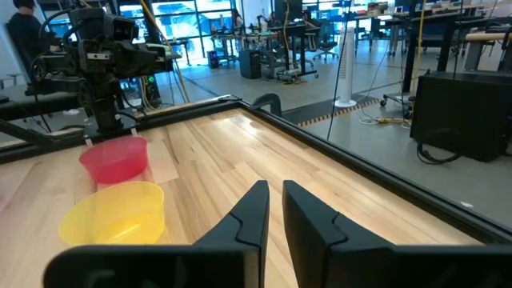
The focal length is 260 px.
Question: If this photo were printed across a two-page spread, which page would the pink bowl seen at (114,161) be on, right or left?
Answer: left

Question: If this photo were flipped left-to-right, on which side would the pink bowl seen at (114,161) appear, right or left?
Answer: right

